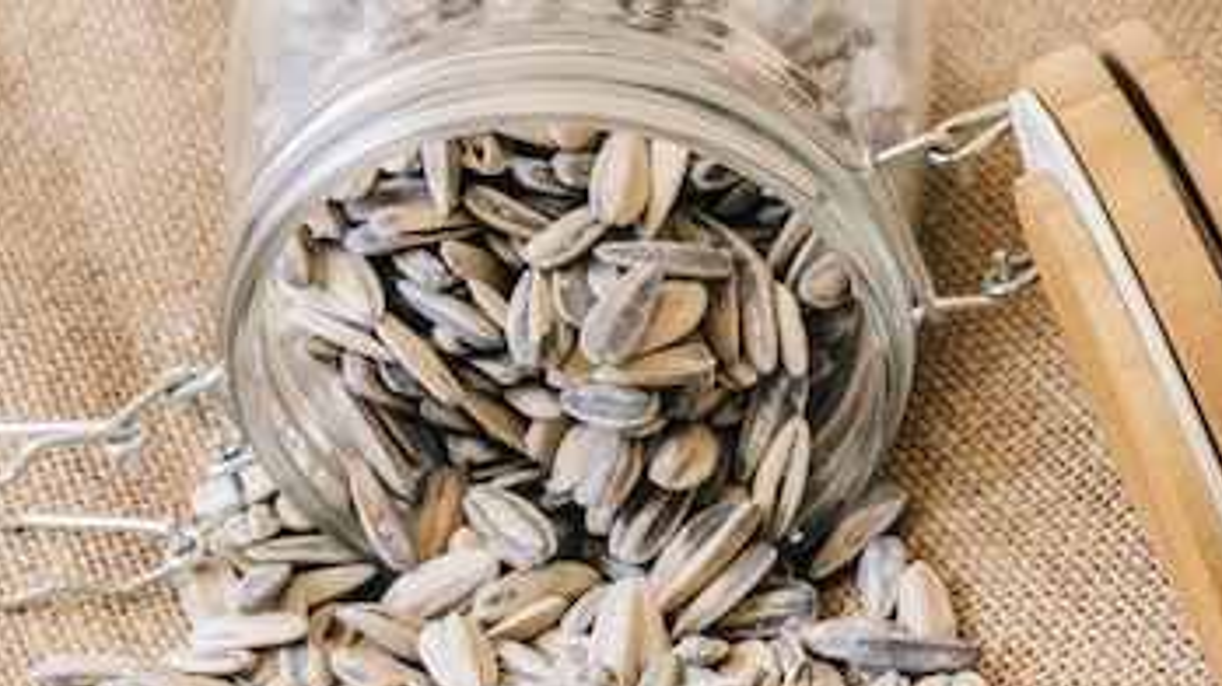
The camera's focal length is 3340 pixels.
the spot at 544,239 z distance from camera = 43.4 centimeters
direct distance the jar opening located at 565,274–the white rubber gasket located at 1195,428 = 9.7 centimeters
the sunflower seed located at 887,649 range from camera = 43.7 centimeters
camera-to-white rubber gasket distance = 37.9 centimeters
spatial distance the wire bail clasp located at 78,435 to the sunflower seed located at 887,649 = 11.3 centimeters
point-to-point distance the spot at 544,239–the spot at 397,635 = 5.7 centimeters
